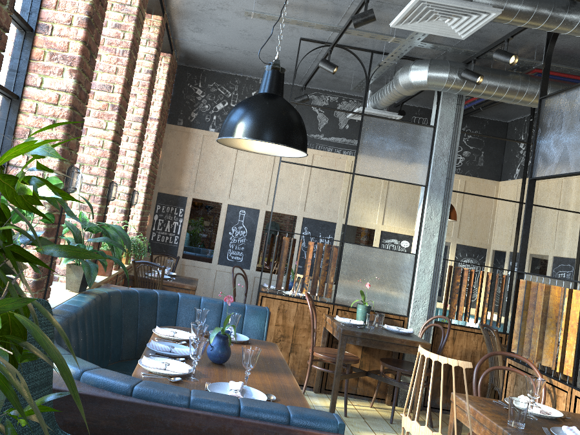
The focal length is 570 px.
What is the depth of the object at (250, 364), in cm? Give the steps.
Edges: (246, 345), (246, 385)
Physical size ≈ 18.4 cm
Size in the image = 385 - 345 = 40 px
Depth = focal length × physical size / size in the image = 570 × 18.4 / 40 = 262.2 cm
